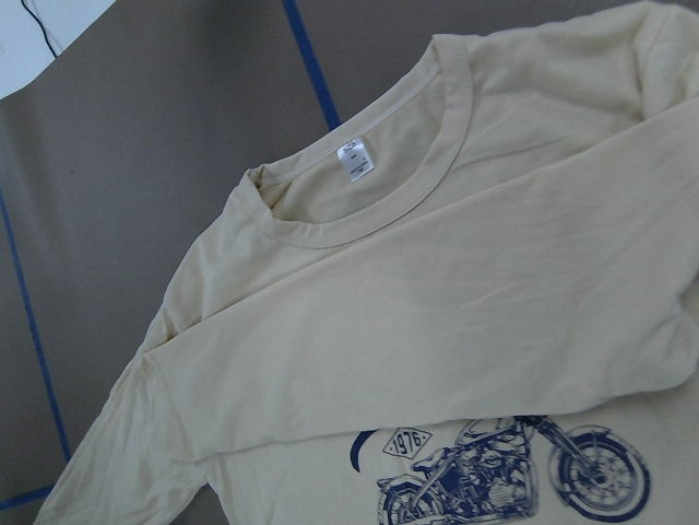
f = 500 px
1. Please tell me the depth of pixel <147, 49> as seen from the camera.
449 mm
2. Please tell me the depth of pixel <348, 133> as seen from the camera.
359 mm
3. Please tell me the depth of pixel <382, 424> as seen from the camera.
350 mm
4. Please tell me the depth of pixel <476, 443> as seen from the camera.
324 mm
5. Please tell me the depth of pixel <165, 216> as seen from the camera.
444 mm
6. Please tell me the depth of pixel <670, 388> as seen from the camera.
274 mm
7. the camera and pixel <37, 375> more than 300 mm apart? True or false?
true
